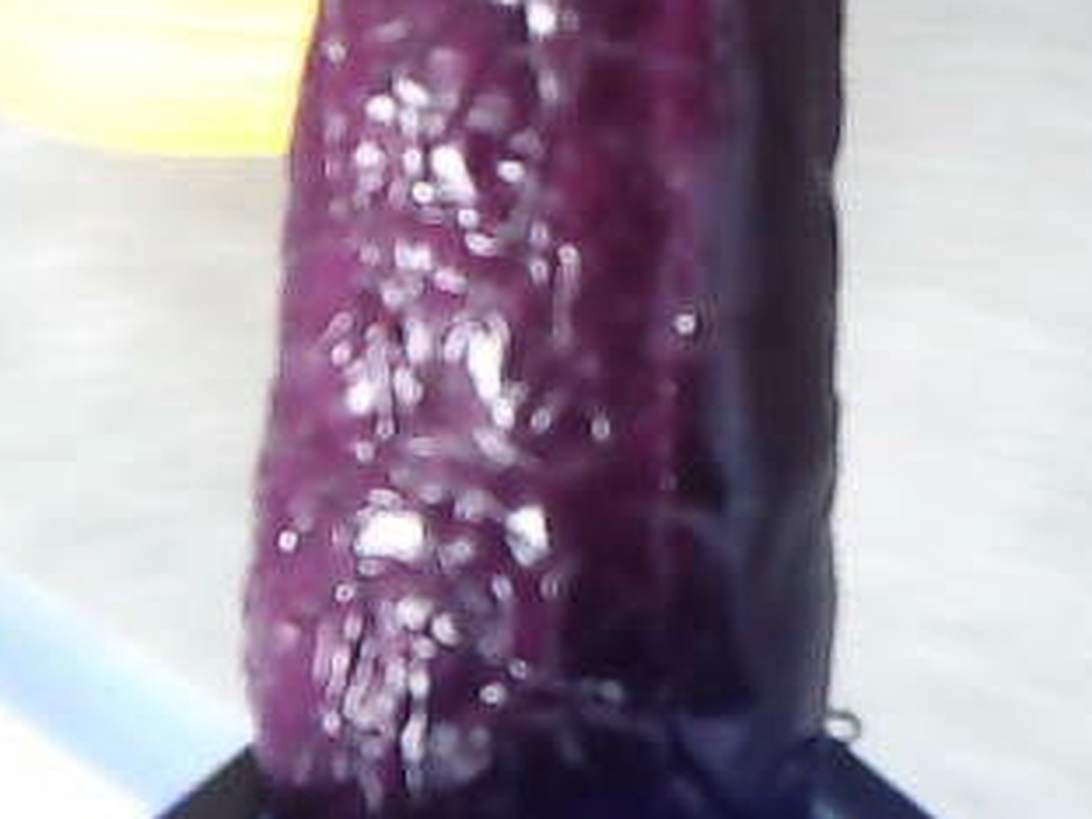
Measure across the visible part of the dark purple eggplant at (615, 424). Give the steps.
Real span ≈ 3.9 cm
Opposite edges: (269, 413), (836, 431)
Apparent span = √((836 - 269)² + (431 - 413)²) = 567 px
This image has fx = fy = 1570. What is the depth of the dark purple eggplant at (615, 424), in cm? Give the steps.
Depth = focal length · real span / apparent span = 1570 · 3.9 / 567 = 10.8 cm
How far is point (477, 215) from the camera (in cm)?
10.0
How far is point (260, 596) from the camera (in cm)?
11.1
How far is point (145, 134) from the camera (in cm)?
29.0
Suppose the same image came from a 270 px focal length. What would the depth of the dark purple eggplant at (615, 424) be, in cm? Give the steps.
Depth = focal length · real span / apparent span = 270 · 3.9 / 567 = 1.9 cm
